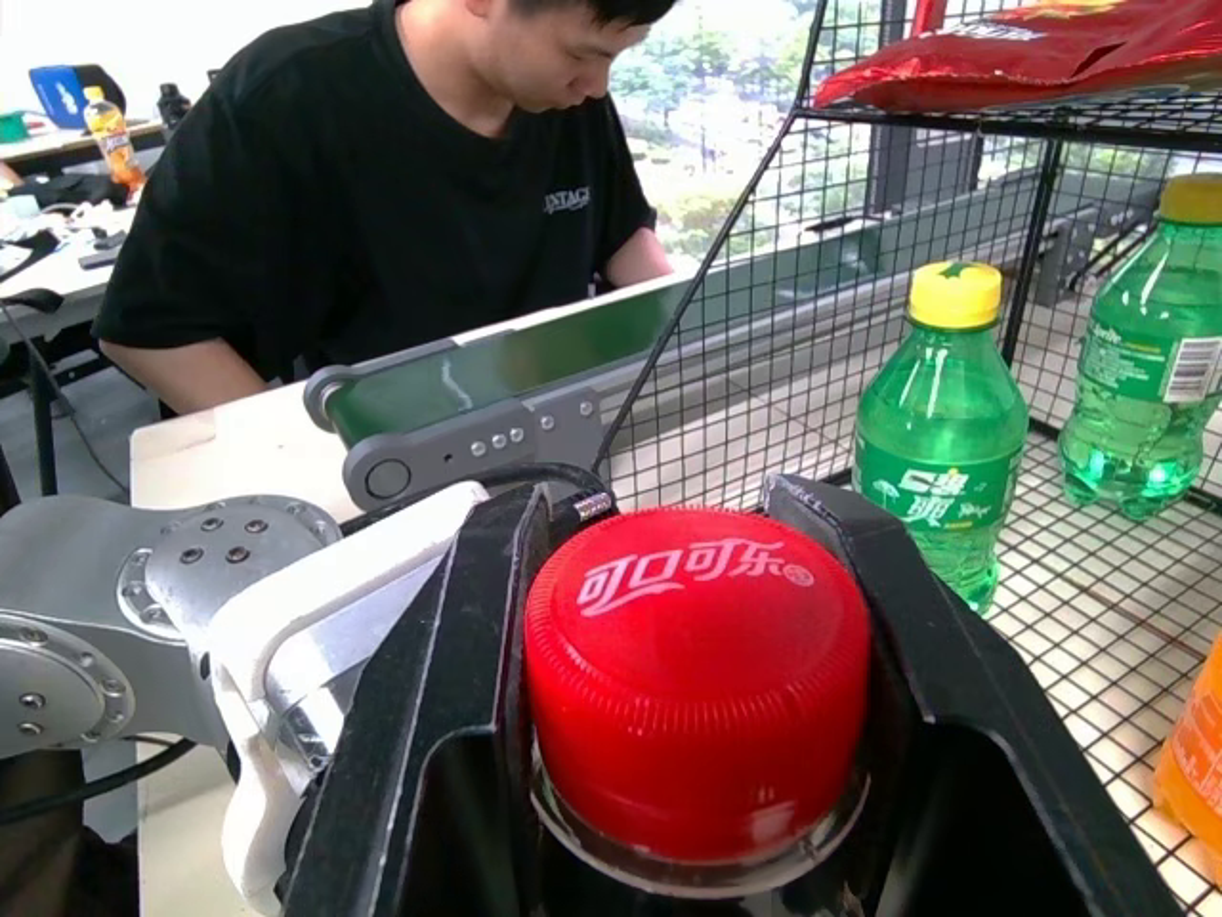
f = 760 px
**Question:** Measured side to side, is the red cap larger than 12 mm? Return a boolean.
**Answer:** True

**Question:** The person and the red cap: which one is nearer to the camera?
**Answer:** The red cap

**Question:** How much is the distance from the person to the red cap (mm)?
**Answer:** 736 mm

